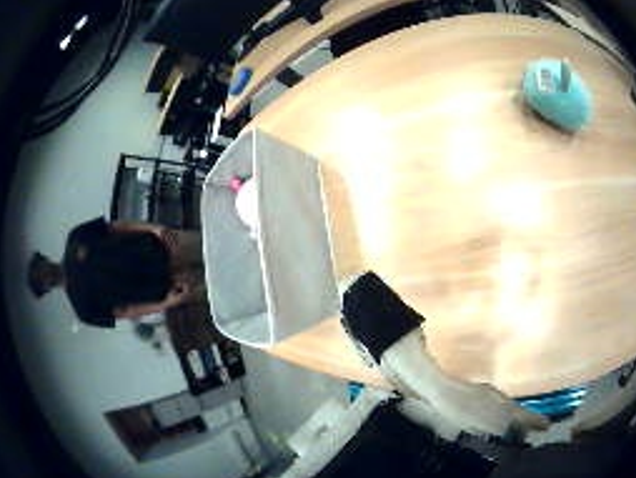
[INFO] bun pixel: Not found
[INFO] grey open container in frame: Yes
[INFO] can see the small pink toy: Yes
